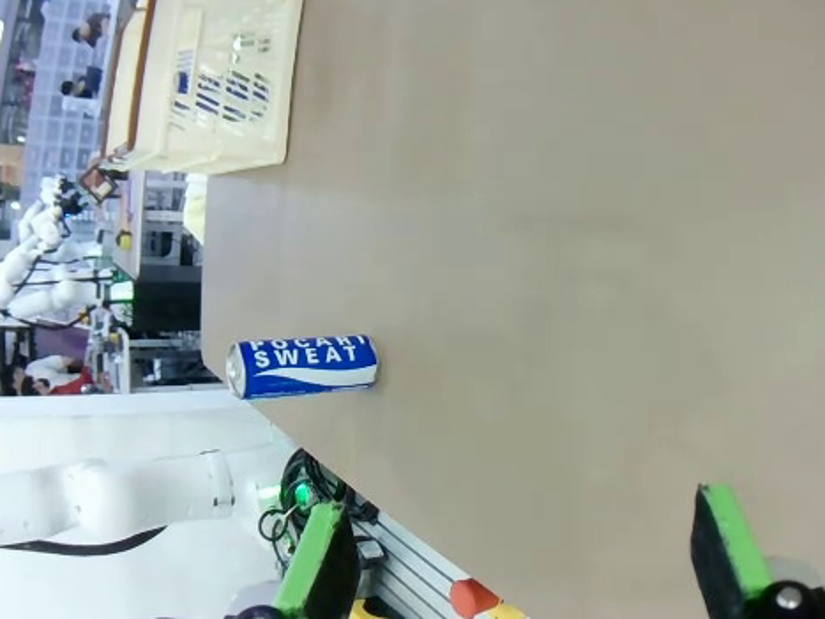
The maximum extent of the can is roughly 0.126 metres.
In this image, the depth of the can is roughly 0.524 metres.
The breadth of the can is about 0.046 metres.
